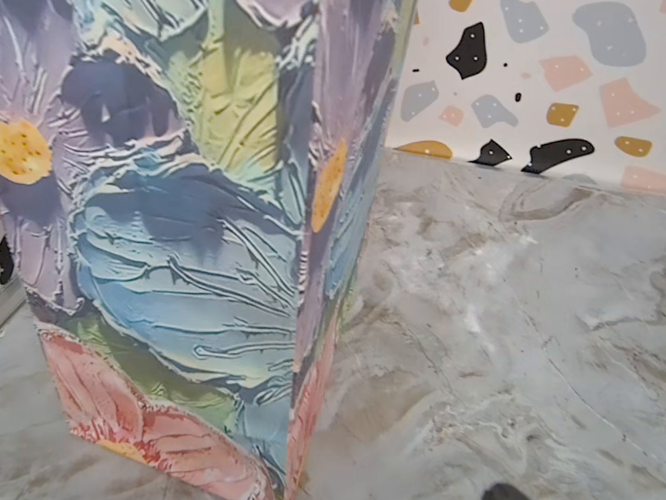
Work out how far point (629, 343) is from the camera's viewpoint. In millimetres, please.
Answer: 336 mm
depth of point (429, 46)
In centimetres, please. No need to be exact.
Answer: 48 cm
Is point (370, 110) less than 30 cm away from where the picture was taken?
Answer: Yes
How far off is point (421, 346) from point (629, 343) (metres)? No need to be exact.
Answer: 0.12 m
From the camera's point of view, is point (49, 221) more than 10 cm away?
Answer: Yes
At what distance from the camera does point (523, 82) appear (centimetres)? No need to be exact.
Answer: 48 cm
